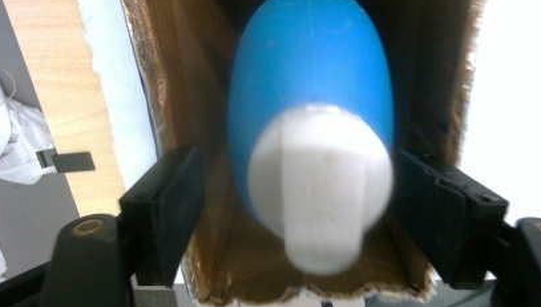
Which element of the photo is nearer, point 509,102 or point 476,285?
point 476,285

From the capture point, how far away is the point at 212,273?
0.130 m

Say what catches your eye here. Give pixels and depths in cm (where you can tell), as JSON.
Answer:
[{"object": "white cap", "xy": [319, 193]}, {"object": "blue bottle", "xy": [306, 81], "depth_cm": 7.0}]

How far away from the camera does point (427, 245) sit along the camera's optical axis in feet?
0.261

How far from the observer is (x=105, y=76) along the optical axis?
25.6cm

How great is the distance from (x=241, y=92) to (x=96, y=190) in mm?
309

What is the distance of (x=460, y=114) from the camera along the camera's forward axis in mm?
91

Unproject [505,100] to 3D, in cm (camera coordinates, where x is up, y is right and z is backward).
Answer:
(4.4, 19.4, -23.7)

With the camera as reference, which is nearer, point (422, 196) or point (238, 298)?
point (422, 196)

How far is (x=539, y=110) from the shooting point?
0.782 ft

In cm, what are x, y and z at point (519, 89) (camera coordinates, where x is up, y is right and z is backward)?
(5.2, 20.2, -23.4)

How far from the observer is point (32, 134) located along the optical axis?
967mm

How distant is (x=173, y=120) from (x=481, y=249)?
8.8cm

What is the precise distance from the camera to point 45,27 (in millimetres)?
258

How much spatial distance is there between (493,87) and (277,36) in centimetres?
24.2

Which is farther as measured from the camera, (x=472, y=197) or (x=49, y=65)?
(x=49, y=65)

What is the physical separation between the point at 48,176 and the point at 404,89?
1281 mm

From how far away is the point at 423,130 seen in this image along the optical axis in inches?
3.64
